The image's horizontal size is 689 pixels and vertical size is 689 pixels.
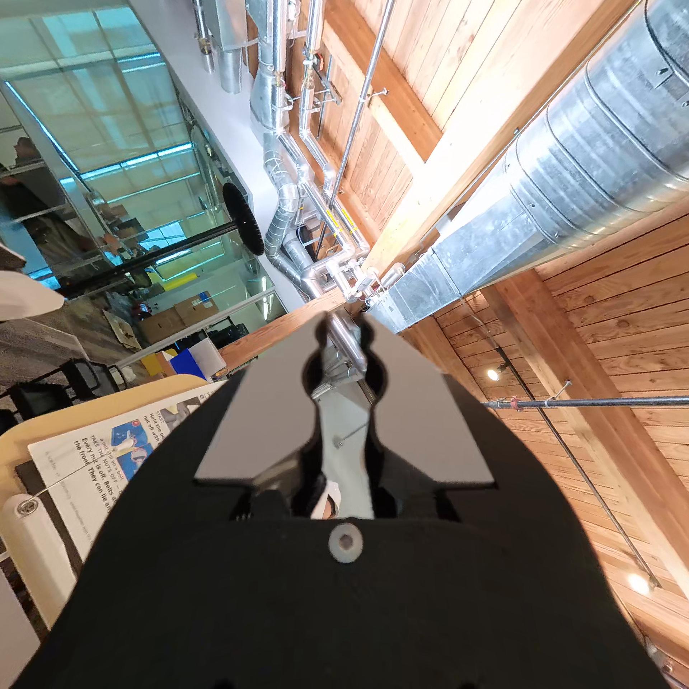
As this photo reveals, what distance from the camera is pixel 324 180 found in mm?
2848

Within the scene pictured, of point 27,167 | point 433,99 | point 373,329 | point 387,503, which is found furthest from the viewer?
point 27,167

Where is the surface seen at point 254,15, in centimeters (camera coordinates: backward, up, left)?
(-215.1, 244.9, 67.1)

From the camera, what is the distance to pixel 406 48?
1.988m

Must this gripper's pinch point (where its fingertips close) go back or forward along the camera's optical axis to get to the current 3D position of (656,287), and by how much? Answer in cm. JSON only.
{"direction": "forward", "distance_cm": 138.0}

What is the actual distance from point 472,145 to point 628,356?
160.4cm

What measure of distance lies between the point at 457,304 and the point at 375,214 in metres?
1.322

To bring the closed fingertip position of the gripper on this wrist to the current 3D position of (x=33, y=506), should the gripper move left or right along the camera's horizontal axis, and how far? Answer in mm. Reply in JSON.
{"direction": "left", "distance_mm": 257}

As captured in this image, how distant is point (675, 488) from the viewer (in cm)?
188.7

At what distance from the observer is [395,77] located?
2077 millimetres

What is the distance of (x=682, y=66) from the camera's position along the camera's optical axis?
633 mm

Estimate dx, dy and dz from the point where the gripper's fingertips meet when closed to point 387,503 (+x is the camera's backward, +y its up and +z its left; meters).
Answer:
(-1.603, -0.981, -0.260)

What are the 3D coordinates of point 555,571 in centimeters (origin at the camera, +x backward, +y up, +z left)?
(-4.9, -3.8, -3.6)

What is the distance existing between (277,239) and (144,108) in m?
3.697

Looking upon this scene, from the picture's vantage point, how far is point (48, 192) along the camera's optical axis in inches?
137.66

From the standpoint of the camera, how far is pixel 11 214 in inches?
132.82

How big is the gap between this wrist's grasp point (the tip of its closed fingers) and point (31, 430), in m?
0.332

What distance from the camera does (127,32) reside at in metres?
3.700

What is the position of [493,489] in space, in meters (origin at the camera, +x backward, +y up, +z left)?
(-0.062, -0.031, -0.032)

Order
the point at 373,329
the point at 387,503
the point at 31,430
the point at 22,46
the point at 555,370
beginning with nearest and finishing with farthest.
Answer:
the point at 373,329 < the point at 31,430 < the point at 387,503 < the point at 555,370 < the point at 22,46

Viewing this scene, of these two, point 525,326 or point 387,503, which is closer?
point 387,503

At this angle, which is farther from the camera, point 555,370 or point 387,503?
point 555,370

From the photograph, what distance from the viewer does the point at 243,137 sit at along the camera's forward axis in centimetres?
304.7

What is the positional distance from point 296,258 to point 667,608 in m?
4.935

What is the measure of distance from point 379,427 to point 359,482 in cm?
486.1

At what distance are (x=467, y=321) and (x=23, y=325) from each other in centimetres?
420.1

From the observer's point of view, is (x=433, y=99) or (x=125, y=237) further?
(x=125, y=237)
